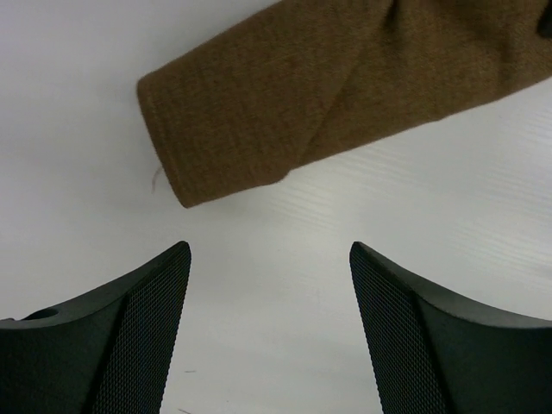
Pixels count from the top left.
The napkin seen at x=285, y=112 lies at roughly one hundred eighty-six millimetres from the camera.
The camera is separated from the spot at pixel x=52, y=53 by two hundred millimetres.
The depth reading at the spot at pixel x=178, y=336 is three hundred one millimetres.
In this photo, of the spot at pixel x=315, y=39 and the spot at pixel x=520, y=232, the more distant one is the spot at pixel x=520, y=232.
